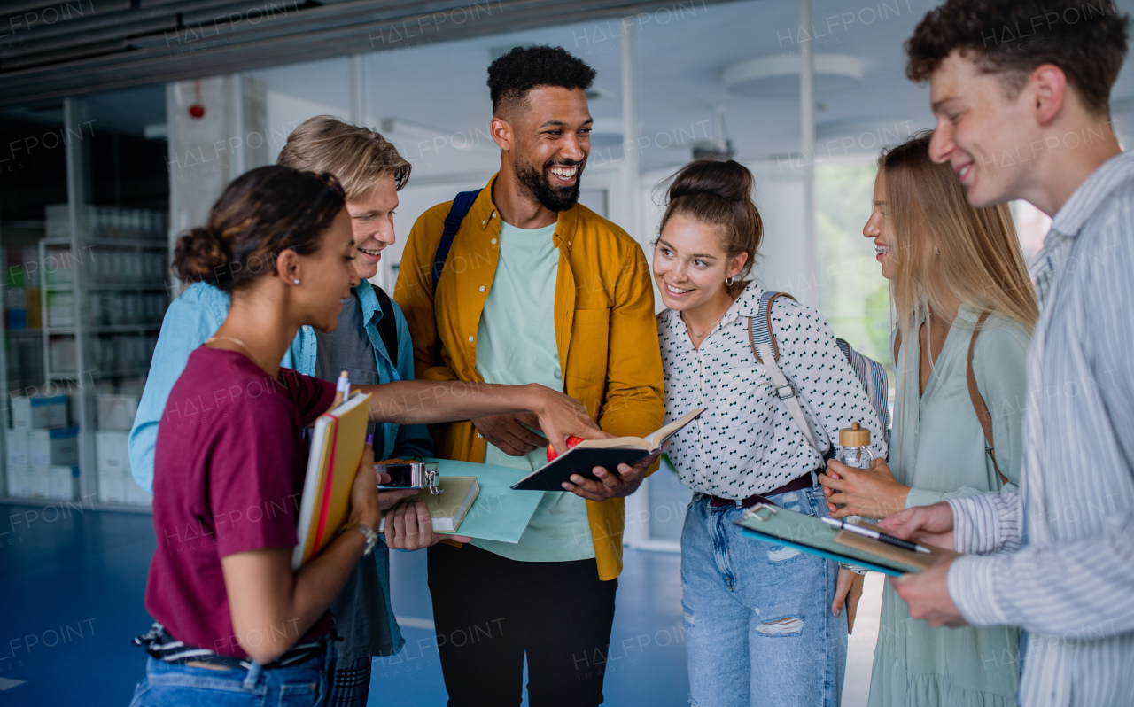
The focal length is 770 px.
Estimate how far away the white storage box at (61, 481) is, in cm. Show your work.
Endpoints: (63, 465), (63, 500)
Physical size ≈ 30.3 cm
Apparent size = 500 - 465 = 35 px
Distance from the camera = focal length · physical size / apparent size = 770 · 30.3 / 35 = 666.6 cm
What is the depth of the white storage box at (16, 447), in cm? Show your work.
Endpoints: (17, 428), (18, 465)
Physical size ≈ 33.0 cm
Apparent size = √((18 - 17)² + (465 - 428)²) = 37 px
Distance from the camera = focal length · physical size / apparent size = 770 · 33.0 / 37 = 686.8 cm
